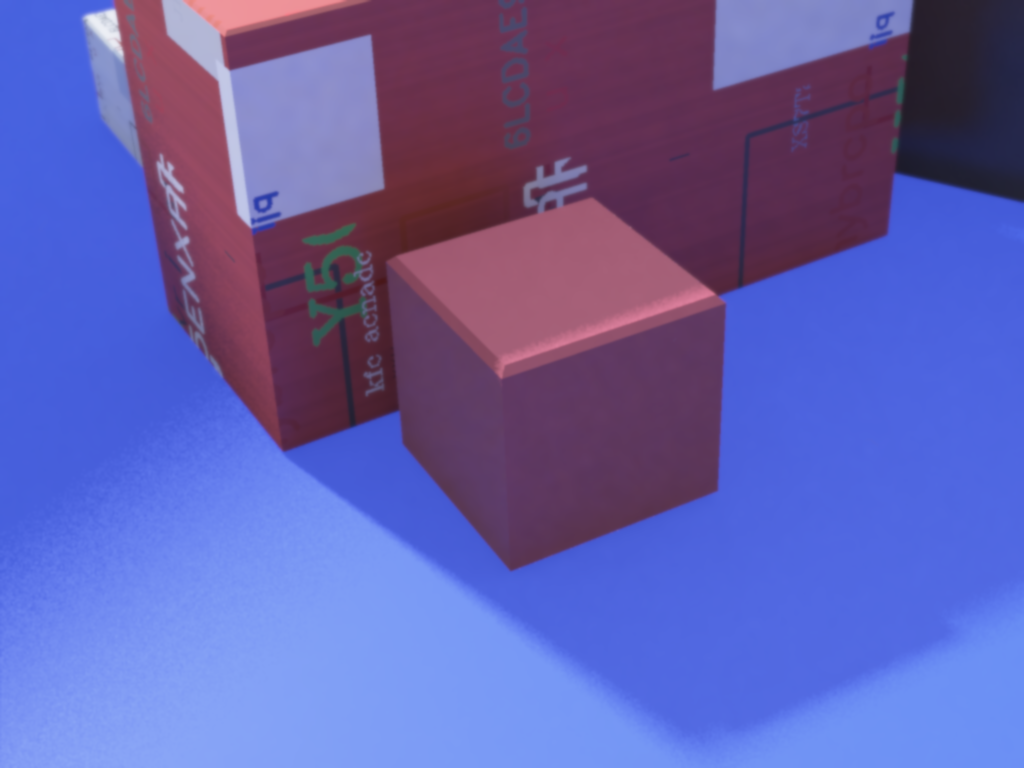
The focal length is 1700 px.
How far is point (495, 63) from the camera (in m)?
0.325
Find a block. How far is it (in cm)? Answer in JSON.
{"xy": [557, 378], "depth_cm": 29.3}
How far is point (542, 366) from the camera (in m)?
0.290
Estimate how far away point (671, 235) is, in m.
0.371
